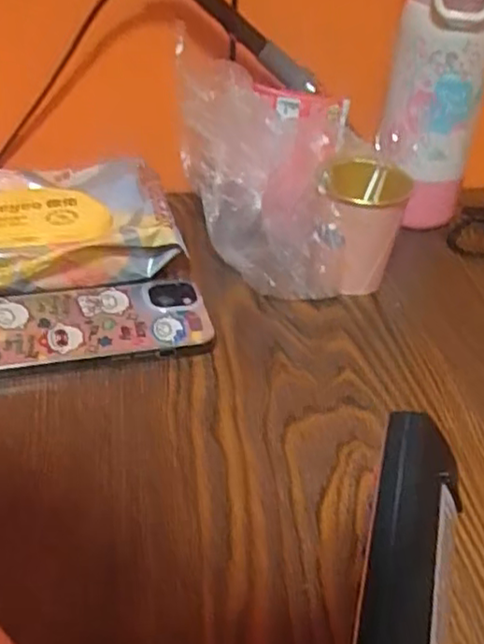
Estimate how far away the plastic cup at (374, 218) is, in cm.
46.1
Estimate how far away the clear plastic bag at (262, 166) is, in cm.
46.5
